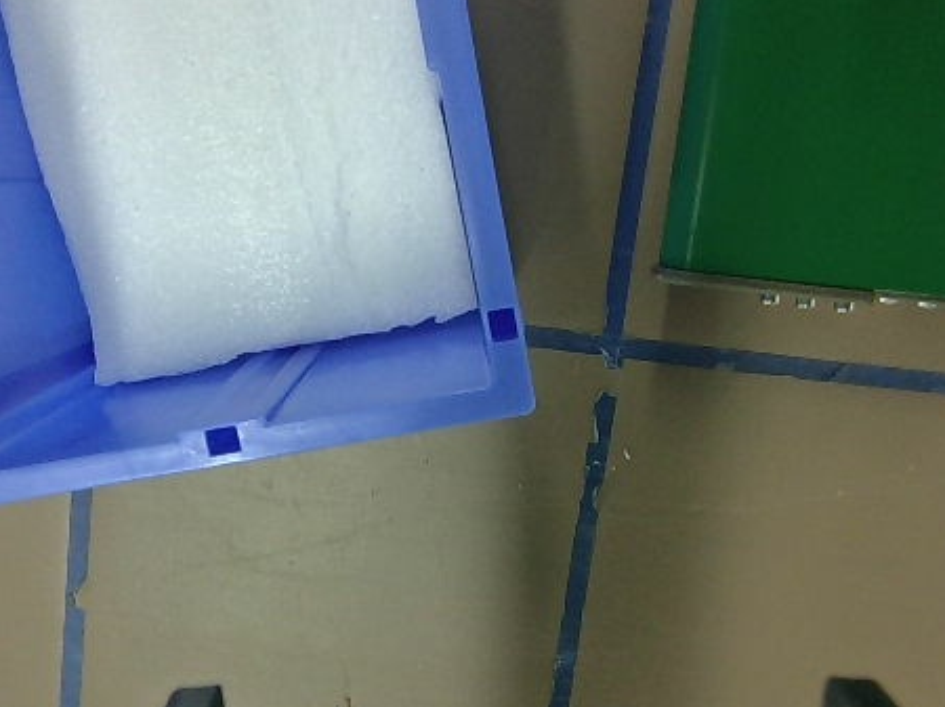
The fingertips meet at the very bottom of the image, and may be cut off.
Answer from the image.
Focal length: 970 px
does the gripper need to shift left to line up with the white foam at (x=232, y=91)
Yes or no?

Yes

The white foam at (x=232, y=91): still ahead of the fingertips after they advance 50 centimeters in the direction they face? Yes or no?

No

